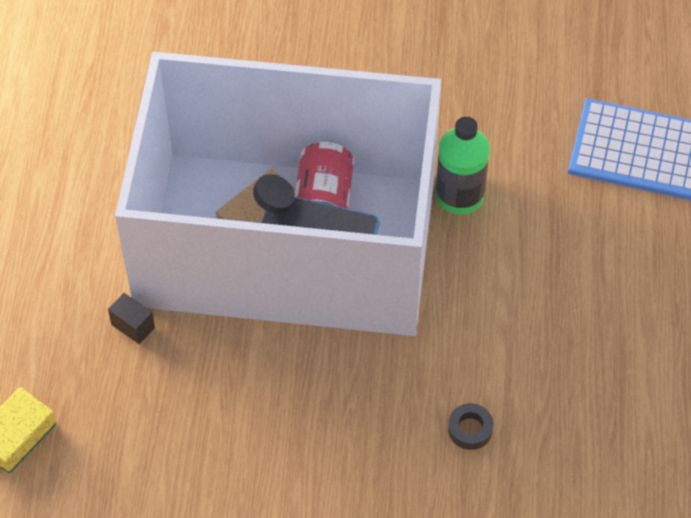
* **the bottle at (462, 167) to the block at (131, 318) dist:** 1.6 ft
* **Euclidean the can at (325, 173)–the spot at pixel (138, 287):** 1.0 ft
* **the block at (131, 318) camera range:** 7.7 ft
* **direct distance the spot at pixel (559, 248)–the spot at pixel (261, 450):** 1.6 ft
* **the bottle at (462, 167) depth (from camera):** 7.8 ft
